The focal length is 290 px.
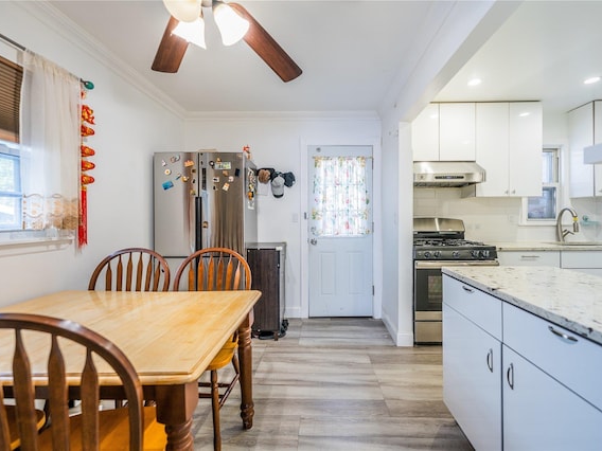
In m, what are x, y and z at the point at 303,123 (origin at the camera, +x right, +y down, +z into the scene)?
(0.04, -1.23, 3.53)

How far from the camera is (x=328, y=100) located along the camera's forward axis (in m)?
3.10

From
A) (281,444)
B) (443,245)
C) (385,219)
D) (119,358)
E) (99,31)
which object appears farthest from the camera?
(385,219)

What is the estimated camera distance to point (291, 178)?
3478 millimetres

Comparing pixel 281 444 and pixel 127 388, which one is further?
pixel 281 444

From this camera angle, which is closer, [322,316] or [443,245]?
[443,245]

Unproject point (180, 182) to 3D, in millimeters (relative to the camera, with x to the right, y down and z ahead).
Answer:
(-1145, -413, 2875)

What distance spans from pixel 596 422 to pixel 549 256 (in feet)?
8.39

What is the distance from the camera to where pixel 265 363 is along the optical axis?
2.47 meters

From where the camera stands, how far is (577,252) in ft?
8.69

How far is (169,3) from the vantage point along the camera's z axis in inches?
49.3

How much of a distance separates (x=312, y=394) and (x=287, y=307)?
1.57 meters

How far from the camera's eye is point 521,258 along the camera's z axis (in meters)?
2.75

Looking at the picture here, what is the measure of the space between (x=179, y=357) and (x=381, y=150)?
3.17 metres

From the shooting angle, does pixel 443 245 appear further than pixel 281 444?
Yes

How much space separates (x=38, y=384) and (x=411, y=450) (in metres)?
1.62

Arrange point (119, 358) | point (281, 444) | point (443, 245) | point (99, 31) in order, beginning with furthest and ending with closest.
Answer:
point (443, 245) > point (99, 31) > point (281, 444) > point (119, 358)

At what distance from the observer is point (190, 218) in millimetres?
2870

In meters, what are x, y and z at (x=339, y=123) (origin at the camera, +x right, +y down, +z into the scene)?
(0.48, -1.23, 3.52)

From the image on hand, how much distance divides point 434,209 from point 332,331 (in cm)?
180

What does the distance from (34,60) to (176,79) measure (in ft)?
3.80

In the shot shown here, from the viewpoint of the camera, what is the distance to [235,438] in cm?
164

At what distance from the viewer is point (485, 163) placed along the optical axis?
3.01 m
